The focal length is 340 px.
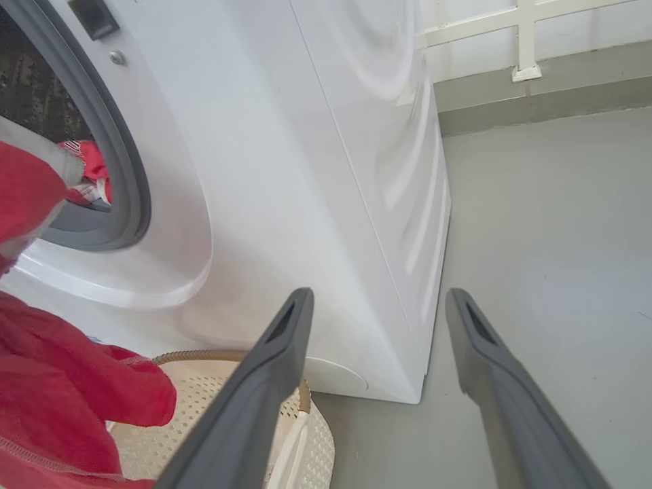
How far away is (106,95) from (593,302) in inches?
21.96

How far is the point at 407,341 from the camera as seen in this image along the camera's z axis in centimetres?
34.8

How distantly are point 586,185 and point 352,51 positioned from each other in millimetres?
559

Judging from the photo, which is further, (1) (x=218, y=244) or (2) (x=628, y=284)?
(2) (x=628, y=284)

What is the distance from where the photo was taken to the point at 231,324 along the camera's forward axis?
1.211ft

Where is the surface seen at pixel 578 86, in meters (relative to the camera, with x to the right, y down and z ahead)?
(0.583, -0.368, 0.694)

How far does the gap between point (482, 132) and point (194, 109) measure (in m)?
0.830

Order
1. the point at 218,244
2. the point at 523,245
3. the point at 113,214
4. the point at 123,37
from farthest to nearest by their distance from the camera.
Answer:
the point at 523,245 > the point at 113,214 > the point at 218,244 > the point at 123,37

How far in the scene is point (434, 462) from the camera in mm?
353

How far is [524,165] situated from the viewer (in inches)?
26.22

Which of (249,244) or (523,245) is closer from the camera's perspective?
(249,244)

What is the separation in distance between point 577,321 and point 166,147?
49.1cm

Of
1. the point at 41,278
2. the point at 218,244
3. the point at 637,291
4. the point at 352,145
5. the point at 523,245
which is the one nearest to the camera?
the point at 352,145

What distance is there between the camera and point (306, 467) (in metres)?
0.314

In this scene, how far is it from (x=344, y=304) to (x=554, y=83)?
2.756 feet

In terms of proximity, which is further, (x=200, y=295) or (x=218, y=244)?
(x=200, y=295)

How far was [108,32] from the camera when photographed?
0.627ft

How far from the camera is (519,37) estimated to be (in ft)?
2.464

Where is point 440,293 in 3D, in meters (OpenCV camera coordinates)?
(0.180, 0.079, 0.507)

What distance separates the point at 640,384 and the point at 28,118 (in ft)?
2.574

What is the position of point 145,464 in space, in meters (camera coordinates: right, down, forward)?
(-0.230, 0.281, 0.445)

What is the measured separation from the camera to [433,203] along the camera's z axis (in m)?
0.485

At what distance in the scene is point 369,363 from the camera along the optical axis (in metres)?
0.336
